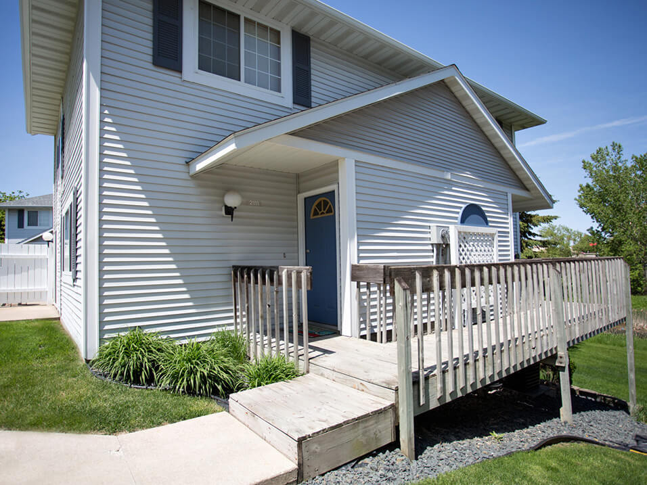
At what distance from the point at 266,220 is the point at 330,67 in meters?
3.08

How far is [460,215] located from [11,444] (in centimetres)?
736

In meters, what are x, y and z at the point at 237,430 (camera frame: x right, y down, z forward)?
(-0.69, 1.52, 3.19)

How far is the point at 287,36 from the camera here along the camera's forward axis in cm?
647

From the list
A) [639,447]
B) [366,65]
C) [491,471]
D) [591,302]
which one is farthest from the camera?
[366,65]

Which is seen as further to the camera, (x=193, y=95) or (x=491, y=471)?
(x=193, y=95)

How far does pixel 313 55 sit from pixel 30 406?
6.24 metres

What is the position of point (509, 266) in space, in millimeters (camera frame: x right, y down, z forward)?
(2062, 263, 4379)

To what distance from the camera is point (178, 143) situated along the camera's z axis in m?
5.34

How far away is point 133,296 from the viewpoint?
4895 mm

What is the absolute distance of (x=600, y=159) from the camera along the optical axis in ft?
94.5

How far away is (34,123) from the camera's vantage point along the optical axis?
972 cm

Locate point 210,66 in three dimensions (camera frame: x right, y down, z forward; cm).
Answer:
(-164, -257, 575)

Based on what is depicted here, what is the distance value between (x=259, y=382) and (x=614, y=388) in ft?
24.8

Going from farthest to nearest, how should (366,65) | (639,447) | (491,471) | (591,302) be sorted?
(366,65) > (591,302) > (639,447) > (491,471)

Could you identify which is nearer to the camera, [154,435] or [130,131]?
[154,435]

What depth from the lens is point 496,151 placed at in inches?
347

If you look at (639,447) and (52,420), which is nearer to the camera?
(52,420)

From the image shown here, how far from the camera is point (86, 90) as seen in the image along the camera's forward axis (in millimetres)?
4691

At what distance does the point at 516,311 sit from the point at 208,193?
4.23 meters

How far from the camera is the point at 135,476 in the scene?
2.50 m

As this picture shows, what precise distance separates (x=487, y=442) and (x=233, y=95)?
5.49m

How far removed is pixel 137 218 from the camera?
4969mm
